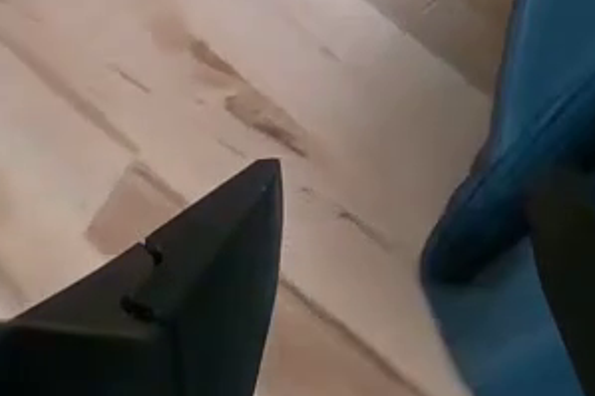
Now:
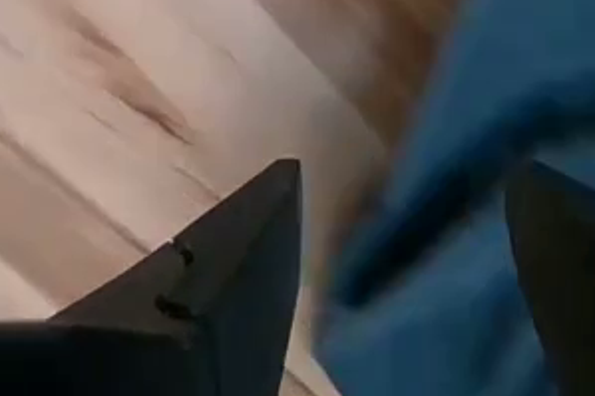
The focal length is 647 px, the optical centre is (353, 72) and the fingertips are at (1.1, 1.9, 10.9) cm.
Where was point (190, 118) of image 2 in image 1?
[306, 129]
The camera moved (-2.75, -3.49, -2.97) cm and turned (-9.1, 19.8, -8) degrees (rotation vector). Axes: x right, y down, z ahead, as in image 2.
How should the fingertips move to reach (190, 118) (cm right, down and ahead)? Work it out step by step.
In image 1: (306, 129)
Lens distortion: small
Corrected for the turn = (306, 129) rotated by (9.1, -19.8, 8) degrees = (65, 1)
Disparity in x = 65 − 190 = -125 px
Pixels from centre = 65 − 353 = -288 px
Depth = (focal length × move right − pixels from centre × move ahead) / disparity = (647 × (-2.75) − (-288) × (-2.97)) / (-125) = (-1779.25 − 855.36) / (-125) = -2634.61 / (-125) = 21.1 cm
Right of the camera = (x − centre x) × depth / focal length = (190 − 353) × 21.1 / 647 = -5.3 cm
Down from the camera = (y − centre y) × depth / focal length = (118 − 72) × 21.1 / 647 = 1.5 cm
Offset = (right, down, depth) − fingertips = (-5.3, 1.5, 21.1) − (1.1, 1.9, 10.9) = (-6.4, -0.4, 10.2) cm
Between the fingers? no
